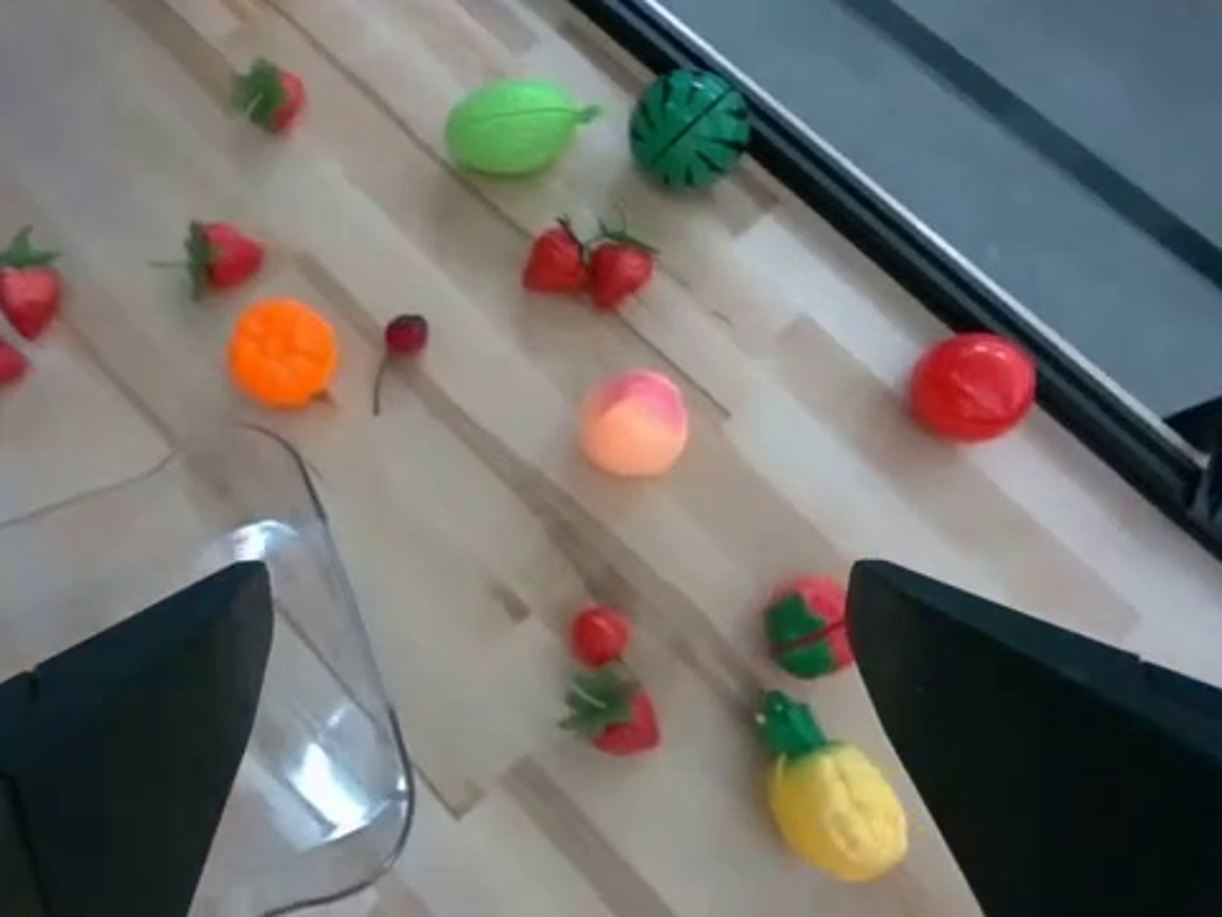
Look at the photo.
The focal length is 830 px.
> If the round red toy fruit located at [976, 370] is dragged toward the red strawberry located at [268, 90], which side of the round red toy fruit located at [976, 370] trails, right or left?
Right
> A horizontal scan of the image sees the yellow toy pineapple located at [833, 803] before the red strawberry located at [268, 90]. At which edge, left or right, does the scan finish?
Left
> The round red toy fruit located at [976, 370] sits toward which compass direction, east or west, if this photo was taken with the camera level and looking south?
West
